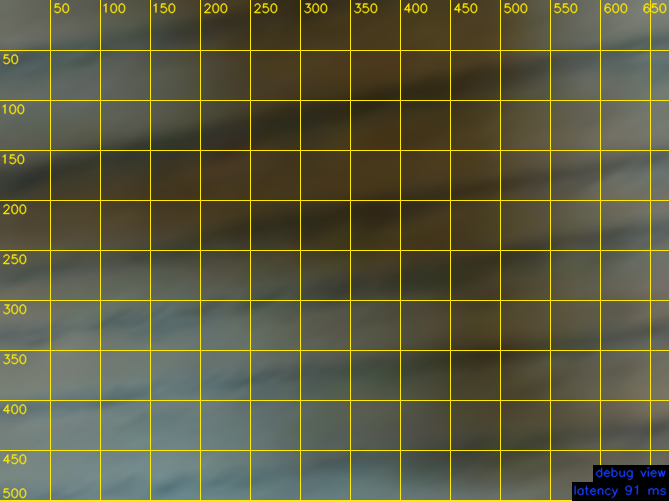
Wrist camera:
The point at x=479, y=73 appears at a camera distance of 9.8 cm.
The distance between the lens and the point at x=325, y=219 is 10.1 cm.
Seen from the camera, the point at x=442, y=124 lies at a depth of 9.9 cm.
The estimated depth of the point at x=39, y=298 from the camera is 10.3 cm.
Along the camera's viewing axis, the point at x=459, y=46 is 9.7 cm out.
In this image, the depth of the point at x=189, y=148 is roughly 9.9 cm.
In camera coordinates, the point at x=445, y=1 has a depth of 9.6 cm.
